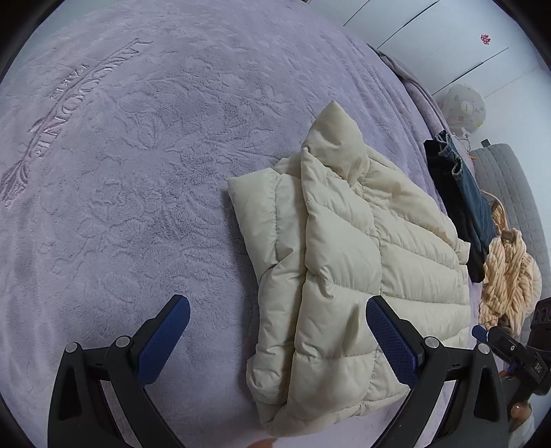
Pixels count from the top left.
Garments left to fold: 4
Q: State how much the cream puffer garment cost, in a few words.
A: Can't tell from the photo.
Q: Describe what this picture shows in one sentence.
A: A cream quilted puffer garment lies on a purple bedspread in front of a gripper's dark jaws, with a dark folded item and a tan knotted fabric off to the right.
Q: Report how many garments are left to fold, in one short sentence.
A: There are 4 garments left to fold.
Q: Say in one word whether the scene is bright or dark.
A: Bright
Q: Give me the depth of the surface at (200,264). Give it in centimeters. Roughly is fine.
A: 12 cm
